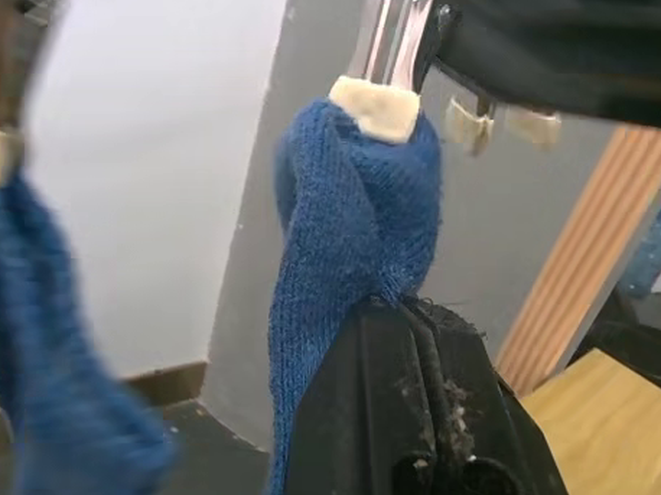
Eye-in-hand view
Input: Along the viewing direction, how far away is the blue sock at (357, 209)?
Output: About 9.3 centimetres.
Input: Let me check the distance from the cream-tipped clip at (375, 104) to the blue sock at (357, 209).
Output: About 2.4 centimetres.
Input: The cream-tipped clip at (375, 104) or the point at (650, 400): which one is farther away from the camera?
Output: The point at (650, 400).
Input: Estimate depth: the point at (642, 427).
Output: About 43.4 centimetres.
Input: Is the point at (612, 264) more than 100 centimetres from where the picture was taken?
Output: Nope.
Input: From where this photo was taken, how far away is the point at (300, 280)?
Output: About 9.2 centimetres.
